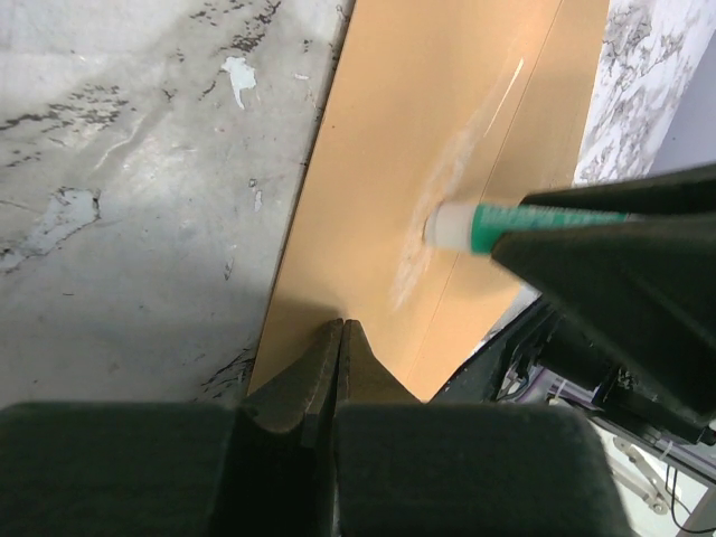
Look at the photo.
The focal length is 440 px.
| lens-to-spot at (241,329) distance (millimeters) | 117 |
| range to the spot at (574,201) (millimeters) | 152 |
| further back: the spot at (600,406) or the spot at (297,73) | spot at (600,406) |
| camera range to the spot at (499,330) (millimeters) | 331 |
